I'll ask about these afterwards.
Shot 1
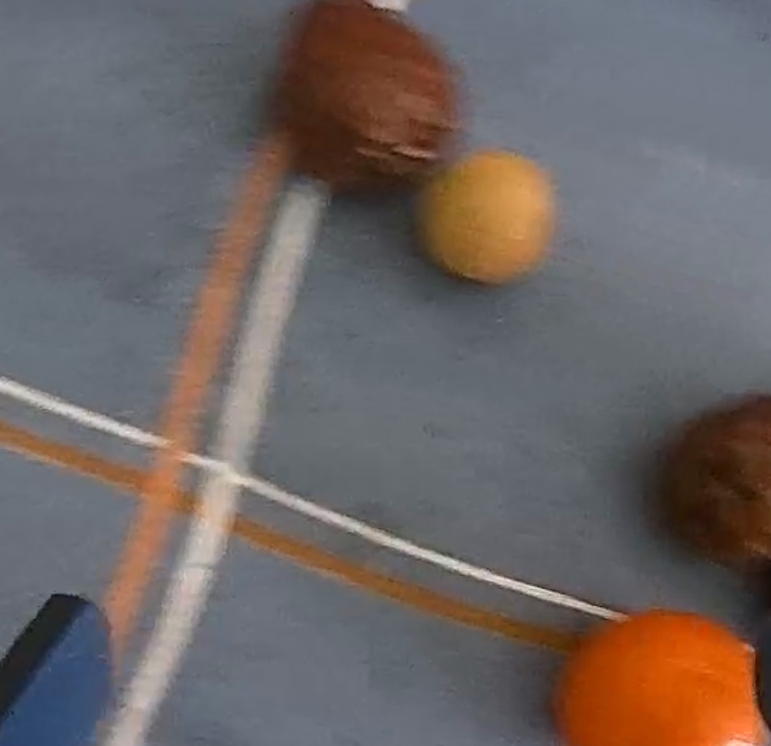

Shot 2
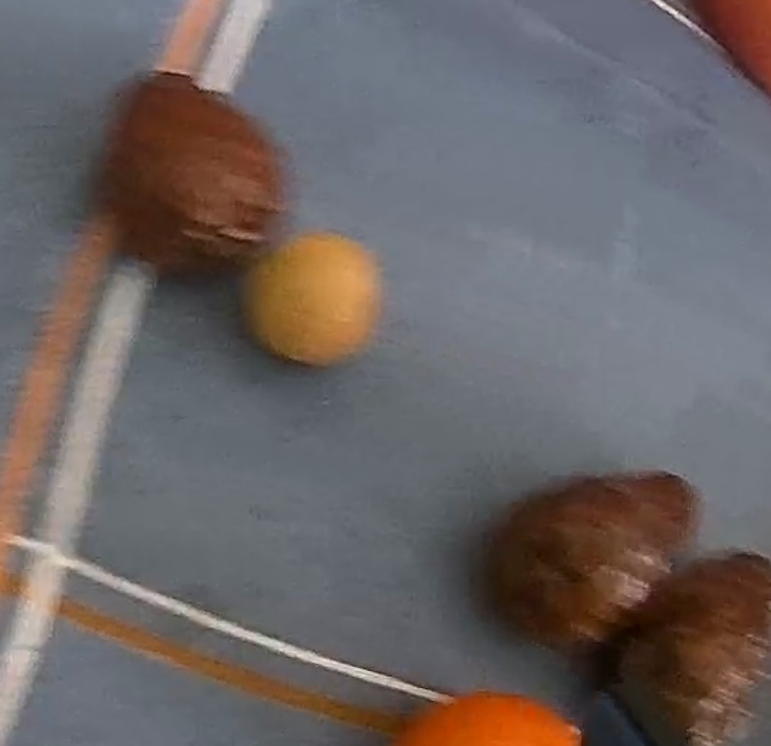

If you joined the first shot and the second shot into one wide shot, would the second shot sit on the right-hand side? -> yes
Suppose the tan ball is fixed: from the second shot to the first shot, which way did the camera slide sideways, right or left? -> left
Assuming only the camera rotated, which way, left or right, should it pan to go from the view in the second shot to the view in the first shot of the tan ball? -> left
